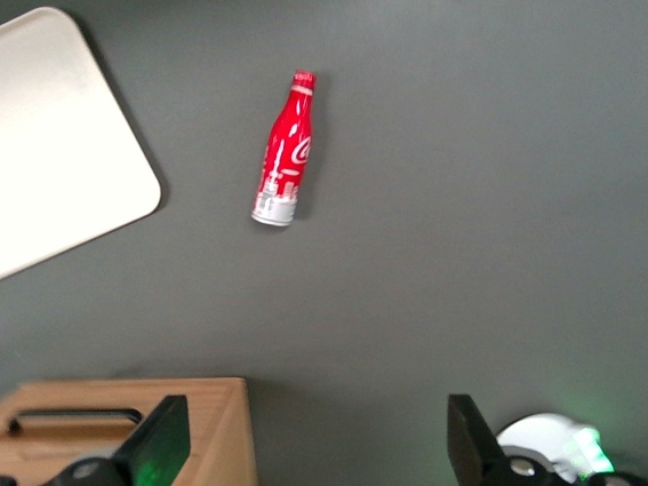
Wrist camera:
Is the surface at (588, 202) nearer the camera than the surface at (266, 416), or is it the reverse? surface at (588, 202)
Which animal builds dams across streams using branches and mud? The beaver
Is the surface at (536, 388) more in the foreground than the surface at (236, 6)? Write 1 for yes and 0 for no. 0
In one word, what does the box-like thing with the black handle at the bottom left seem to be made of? Wood
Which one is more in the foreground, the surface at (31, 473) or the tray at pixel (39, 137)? surface at (31, 473)
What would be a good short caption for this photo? Red cola bottle on a grey surface
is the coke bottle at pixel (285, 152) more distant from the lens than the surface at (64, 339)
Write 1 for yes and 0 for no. 0
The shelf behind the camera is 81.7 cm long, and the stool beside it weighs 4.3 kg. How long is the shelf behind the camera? 81.7 cm
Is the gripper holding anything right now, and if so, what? No, nothing
